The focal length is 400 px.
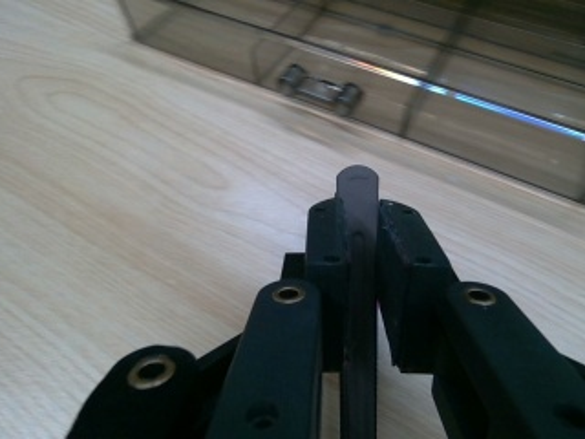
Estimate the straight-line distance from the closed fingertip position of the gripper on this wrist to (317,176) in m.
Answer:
0.050

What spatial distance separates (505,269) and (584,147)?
4.7cm

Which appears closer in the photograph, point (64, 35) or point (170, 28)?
point (170, 28)

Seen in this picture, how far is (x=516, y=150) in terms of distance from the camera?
0.441ft

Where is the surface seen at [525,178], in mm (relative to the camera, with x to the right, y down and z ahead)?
(89, -16, 144)

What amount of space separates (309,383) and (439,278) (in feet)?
0.111

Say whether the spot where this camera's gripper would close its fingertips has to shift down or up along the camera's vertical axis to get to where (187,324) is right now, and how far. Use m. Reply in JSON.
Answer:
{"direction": "down", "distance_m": 0.024}

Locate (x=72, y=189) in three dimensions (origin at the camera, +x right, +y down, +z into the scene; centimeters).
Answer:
(-8.3, -1.1, 15.7)

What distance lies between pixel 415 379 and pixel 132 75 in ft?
0.586

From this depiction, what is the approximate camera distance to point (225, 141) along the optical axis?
0.544ft

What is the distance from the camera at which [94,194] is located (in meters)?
0.155

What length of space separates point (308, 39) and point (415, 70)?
5.7 cm

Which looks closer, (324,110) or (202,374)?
(202,374)

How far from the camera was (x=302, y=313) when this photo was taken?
6.7 cm

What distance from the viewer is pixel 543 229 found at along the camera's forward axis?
133 millimetres

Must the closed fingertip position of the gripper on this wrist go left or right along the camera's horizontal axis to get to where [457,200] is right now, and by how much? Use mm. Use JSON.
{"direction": "right", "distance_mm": 42}

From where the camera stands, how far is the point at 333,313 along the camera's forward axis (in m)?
0.077

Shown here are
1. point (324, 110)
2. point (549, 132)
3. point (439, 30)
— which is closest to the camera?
point (549, 132)

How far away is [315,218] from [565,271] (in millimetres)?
94

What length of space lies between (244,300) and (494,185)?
10.2cm

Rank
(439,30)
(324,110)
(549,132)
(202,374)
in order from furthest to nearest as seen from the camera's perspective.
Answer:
(439,30), (324,110), (549,132), (202,374)

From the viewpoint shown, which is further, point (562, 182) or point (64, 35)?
point (64, 35)

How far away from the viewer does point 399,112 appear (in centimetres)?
15.2

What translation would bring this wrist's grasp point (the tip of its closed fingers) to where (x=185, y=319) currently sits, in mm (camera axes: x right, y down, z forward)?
(-52, 22, 14)

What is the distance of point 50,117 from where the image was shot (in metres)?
0.181

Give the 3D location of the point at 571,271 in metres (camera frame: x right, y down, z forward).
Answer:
(0.093, 0.017, 0.124)

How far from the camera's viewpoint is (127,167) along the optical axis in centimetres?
16.2
